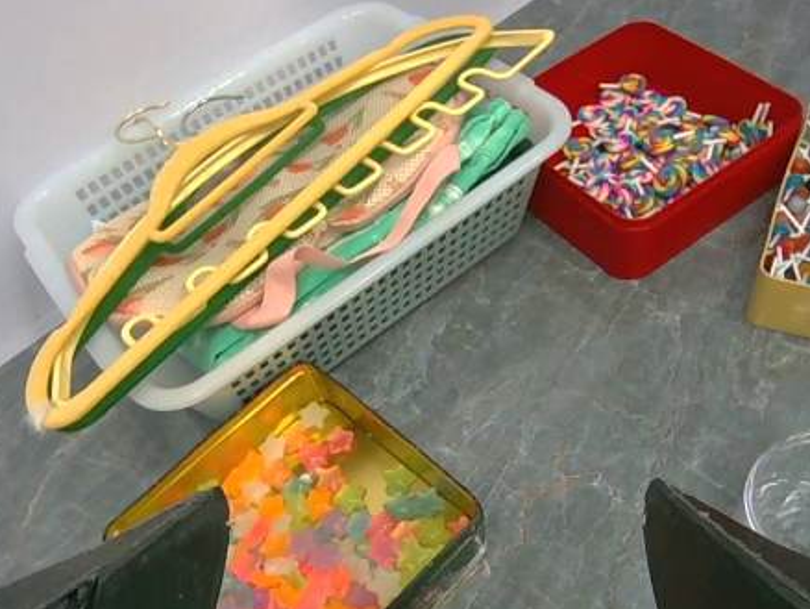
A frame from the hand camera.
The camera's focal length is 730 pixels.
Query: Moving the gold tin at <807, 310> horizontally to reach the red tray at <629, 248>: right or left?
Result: left
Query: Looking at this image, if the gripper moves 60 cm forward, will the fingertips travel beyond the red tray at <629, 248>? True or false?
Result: true
